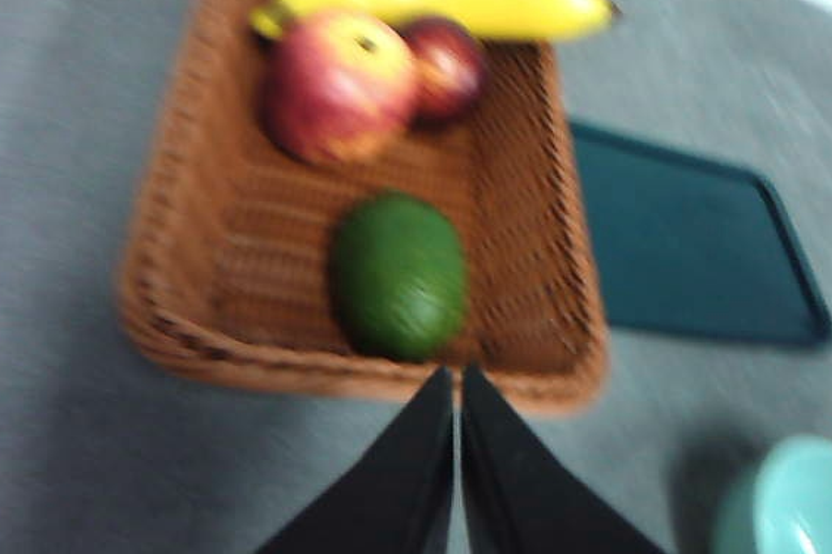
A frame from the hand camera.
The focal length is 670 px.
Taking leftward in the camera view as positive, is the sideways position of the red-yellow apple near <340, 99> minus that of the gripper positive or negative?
Positive
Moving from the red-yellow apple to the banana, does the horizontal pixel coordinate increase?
Yes
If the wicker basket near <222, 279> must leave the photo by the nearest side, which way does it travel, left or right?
Left
